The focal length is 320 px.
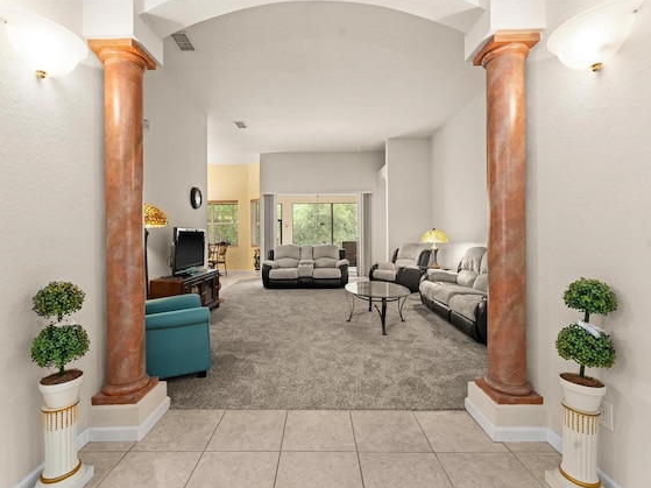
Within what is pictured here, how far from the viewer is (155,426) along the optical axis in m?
2.02

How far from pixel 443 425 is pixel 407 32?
143 inches

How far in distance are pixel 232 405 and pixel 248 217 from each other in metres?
8.30

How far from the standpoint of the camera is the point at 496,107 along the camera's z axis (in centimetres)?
200

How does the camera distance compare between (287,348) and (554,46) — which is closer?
(554,46)

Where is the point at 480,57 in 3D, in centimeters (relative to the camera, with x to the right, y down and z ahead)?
(100, -121, 211)

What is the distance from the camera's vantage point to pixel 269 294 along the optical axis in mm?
6410

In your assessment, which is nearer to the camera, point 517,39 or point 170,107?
point 517,39

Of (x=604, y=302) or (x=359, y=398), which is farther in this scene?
(x=359, y=398)

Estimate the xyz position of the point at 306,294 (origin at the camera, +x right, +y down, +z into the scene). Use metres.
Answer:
(-0.38, 1.00, 6.39)

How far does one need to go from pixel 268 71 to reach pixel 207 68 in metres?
0.76

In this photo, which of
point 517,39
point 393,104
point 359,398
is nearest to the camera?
point 517,39

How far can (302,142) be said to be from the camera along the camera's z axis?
7692mm

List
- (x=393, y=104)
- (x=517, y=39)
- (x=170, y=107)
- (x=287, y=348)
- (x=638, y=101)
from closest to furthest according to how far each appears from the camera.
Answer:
(x=638, y=101) < (x=517, y=39) < (x=287, y=348) < (x=170, y=107) < (x=393, y=104)

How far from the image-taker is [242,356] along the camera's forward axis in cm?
312

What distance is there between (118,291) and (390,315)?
11.8 feet

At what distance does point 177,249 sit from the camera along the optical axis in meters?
3.99

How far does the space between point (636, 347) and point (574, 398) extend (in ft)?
1.12

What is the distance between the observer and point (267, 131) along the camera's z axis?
676cm

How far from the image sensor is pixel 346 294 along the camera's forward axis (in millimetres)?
6280

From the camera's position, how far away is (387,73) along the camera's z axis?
4342mm

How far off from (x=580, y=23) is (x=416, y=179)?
6338 mm

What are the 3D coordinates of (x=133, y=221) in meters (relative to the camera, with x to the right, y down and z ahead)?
(-1.21, -0.14, 1.98)
